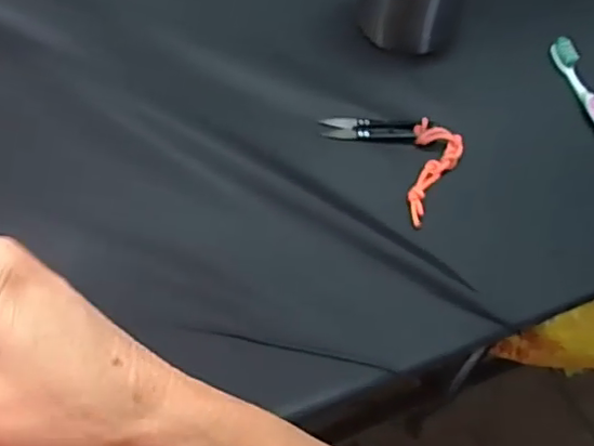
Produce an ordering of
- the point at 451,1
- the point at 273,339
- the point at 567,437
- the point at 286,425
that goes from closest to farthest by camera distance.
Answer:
the point at 286,425, the point at 273,339, the point at 451,1, the point at 567,437

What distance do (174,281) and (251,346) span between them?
0.09 meters

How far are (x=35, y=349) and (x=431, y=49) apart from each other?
51.3 cm

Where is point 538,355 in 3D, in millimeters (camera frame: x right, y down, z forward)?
(287, 160, 769)

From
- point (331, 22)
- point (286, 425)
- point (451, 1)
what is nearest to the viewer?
point (286, 425)

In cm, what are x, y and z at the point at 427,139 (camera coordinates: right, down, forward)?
(11.0, -7.1, 54.0)

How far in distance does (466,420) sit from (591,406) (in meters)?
0.28

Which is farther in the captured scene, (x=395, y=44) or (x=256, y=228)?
(x=395, y=44)

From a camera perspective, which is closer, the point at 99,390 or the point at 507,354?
the point at 99,390

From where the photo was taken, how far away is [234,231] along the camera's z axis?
556 millimetres

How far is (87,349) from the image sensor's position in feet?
0.67

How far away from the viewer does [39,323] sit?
0.649 feet

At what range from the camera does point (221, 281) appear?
550mm

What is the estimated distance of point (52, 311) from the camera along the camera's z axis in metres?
0.20

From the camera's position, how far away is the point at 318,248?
523 millimetres

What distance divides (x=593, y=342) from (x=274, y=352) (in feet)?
1.30

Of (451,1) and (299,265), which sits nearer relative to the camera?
(299,265)

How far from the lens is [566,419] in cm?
124.4

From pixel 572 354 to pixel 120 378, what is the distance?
64.8 centimetres

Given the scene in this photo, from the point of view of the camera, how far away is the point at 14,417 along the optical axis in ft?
0.61

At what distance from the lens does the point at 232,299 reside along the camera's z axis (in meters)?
0.54

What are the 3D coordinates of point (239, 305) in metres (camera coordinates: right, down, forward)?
(-0.051, 0.072, 0.539)
